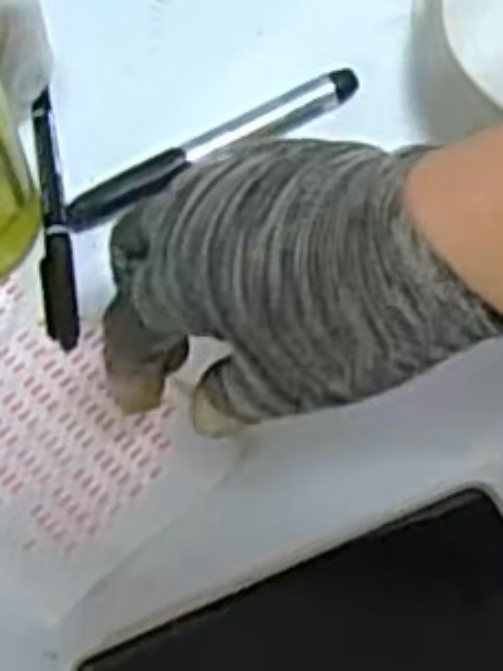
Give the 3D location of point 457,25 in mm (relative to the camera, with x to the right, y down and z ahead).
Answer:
(83, -123, 499)

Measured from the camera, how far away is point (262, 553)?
475 millimetres

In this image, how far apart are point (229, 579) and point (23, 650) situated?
0.249 feet

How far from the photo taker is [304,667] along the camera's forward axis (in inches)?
17.92

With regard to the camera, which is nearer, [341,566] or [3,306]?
[341,566]

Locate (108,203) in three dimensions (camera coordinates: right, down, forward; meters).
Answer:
(-0.060, -0.055, 0.534)

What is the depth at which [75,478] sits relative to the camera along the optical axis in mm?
483

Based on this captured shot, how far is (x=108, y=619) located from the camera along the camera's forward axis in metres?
0.464

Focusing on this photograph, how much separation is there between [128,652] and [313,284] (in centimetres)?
16.5

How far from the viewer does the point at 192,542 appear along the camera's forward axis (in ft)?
1.549

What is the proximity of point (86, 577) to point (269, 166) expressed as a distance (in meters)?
0.170

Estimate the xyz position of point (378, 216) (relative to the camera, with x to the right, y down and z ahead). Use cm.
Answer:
(3.5, -3.3, 35.1)

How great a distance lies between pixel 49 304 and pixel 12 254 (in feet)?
0.090

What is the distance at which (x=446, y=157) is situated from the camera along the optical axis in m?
0.355

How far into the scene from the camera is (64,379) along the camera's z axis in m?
0.506

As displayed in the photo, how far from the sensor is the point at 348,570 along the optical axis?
1.528 ft

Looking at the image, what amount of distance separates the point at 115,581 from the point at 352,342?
0.505ft

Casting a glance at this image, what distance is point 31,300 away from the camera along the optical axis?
20.59 inches

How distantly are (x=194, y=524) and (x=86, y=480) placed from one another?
0.142 feet
